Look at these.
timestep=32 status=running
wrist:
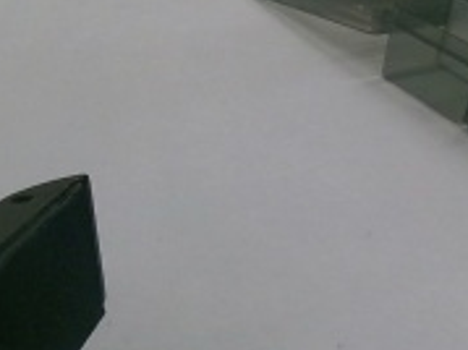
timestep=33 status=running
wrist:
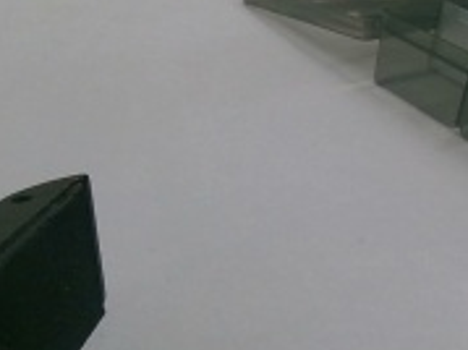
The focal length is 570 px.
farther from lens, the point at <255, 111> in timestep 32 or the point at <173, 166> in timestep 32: The point at <255, 111> in timestep 32.
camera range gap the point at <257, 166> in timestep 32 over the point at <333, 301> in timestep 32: 60 millimetres.
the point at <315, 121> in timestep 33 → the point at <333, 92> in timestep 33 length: 34 millimetres.
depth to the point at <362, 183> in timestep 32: 228 millimetres.
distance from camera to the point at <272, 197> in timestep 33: 224 millimetres.
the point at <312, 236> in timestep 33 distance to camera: 205 millimetres.
